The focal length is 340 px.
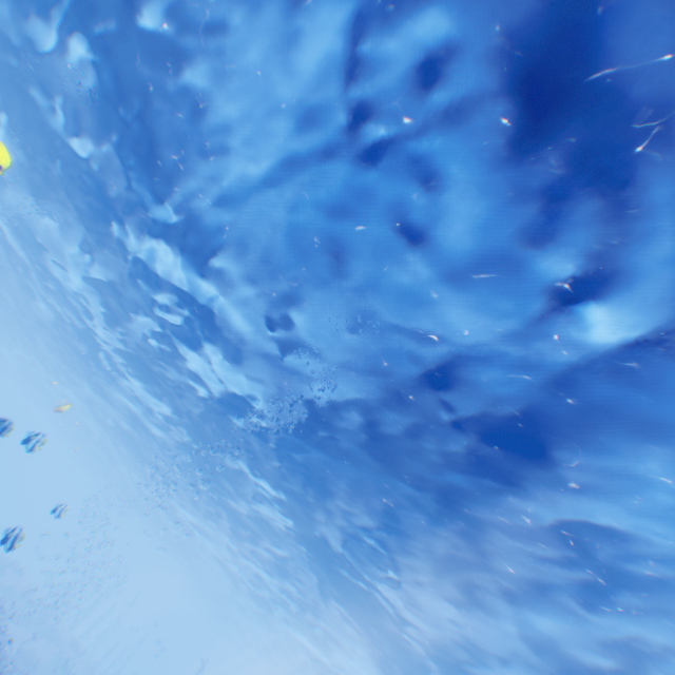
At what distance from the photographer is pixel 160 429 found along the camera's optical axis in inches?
923

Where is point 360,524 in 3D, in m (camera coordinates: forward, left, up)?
(14.09, -0.95, -7.82)

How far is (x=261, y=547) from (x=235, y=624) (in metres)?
34.7

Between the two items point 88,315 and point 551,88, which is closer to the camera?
point 551,88

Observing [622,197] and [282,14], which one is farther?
[282,14]

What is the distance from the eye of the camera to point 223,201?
9758 millimetres

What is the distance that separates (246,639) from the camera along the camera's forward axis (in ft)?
154

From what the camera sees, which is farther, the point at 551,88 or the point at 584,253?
the point at 584,253

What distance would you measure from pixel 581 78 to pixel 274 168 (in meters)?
6.09

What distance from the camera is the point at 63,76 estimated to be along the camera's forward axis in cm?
1115

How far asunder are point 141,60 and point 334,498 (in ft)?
52.3

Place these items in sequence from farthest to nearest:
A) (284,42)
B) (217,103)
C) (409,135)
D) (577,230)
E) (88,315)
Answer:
(88,315) > (217,103) > (284,42) > (409,135) > (577,230)

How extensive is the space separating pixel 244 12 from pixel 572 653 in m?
19.2

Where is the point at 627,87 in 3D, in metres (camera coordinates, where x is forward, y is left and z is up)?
(4.53, -3.89, 3.36)

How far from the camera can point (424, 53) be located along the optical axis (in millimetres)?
5570

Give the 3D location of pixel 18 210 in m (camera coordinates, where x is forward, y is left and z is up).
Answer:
(19.06, 18.02, 7.18)

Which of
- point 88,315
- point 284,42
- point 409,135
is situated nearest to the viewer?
point 409,135

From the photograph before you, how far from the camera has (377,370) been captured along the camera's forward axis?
9.48 meters

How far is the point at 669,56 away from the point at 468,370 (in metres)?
5.73

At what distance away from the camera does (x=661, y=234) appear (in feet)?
16.4

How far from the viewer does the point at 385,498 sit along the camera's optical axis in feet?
39.9

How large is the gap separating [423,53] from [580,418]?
742cm

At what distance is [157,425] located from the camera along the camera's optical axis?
76.7 feet
